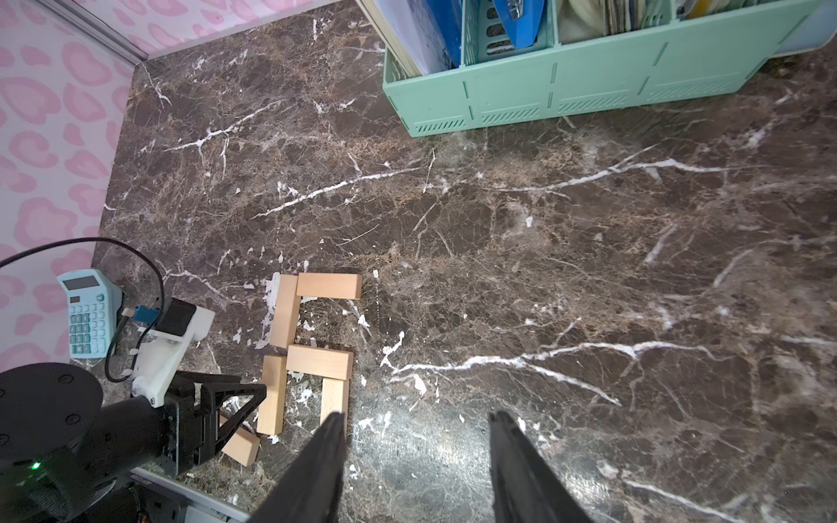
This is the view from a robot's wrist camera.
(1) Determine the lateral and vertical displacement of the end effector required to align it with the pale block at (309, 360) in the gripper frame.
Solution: Left 13.5 cm / down 18.0 cm
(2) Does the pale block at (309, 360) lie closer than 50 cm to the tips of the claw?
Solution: Yes
